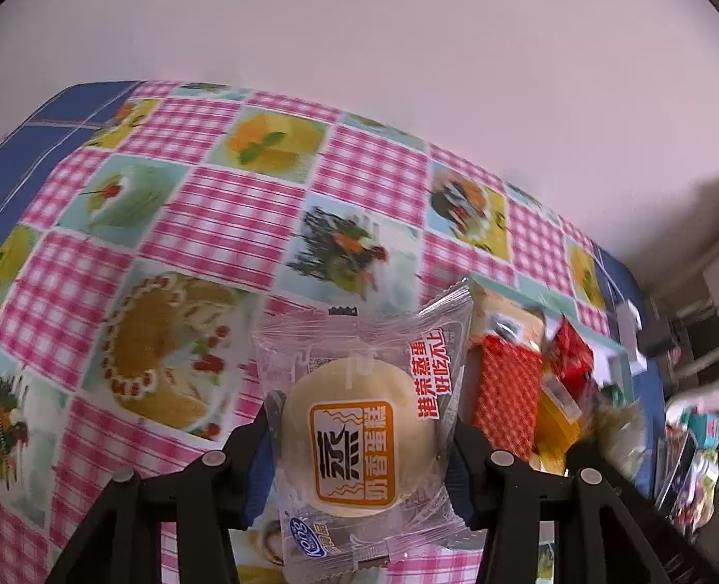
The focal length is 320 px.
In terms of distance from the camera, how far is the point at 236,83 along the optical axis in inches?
14.28

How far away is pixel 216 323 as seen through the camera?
21.6 cm

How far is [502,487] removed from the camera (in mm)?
65

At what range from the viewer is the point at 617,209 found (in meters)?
0.420

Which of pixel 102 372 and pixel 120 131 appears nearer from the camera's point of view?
pixel 102 372

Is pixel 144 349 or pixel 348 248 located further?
pixel 348 248

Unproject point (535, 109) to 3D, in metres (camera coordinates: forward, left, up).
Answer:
(0.337, -0.241, 0.256)

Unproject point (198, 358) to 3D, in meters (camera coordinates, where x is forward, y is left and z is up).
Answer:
(0.199, 0.113, -0.045)

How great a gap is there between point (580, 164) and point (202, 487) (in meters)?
0.561

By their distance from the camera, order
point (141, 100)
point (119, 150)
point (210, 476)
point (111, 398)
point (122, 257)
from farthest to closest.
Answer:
1. point (141, 100)
2. point (119, 150)
3. point (122, 257)
4. point (111, 398)
5. point (210, 476)

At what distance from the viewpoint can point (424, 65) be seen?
1.066 ft

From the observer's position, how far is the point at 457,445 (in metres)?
0.085

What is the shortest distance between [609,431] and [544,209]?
1.387 ft

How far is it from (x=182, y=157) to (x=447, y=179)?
317 millimetres

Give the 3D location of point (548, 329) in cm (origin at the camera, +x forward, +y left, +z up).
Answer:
(31.6, -21.6, -4.0)

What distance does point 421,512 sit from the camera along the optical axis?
0.088 metres

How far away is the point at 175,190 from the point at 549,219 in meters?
0.504

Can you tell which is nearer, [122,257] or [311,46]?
[122,257]

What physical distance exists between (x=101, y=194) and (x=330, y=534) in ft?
1.148

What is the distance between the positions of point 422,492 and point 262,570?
0.491ft

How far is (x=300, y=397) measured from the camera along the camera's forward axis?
0.309 feet

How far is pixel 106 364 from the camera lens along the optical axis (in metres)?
0.172

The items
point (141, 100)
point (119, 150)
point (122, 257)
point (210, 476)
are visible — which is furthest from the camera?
point (141, 100)
